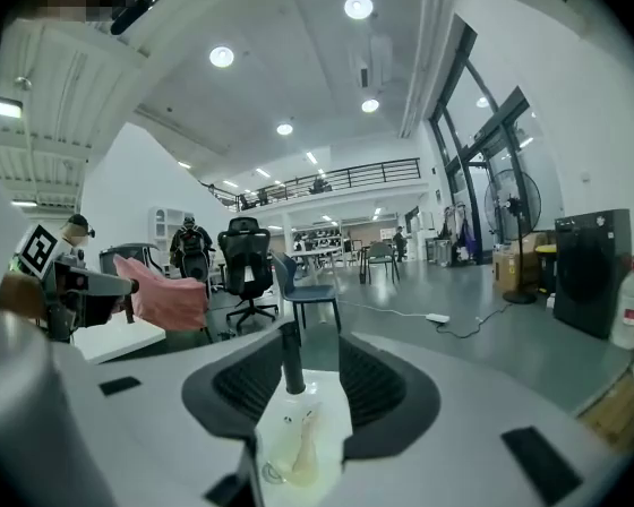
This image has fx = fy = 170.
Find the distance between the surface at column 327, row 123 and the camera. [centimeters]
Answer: about 525.6 centimeters
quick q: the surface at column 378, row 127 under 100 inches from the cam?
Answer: no
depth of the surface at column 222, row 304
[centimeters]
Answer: about 255.9 centimeters
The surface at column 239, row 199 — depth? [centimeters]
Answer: about 670.3 centimeters
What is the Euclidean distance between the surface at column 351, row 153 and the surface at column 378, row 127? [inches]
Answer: about 54.7 inches
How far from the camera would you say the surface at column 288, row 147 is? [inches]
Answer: about 245.8 inches
